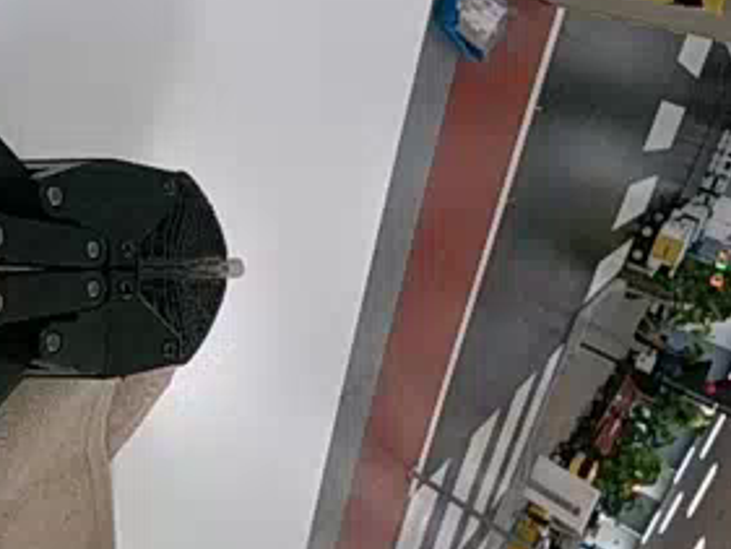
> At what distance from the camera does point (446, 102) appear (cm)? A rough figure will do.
215 centimetres
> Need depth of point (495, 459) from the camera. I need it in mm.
5865 millimetres
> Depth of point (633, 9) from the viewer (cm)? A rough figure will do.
205 centimetres
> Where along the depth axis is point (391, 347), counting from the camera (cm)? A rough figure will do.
265 centimetres
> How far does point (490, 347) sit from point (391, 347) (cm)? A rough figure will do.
164 centimetres
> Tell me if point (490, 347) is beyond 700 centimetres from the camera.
no
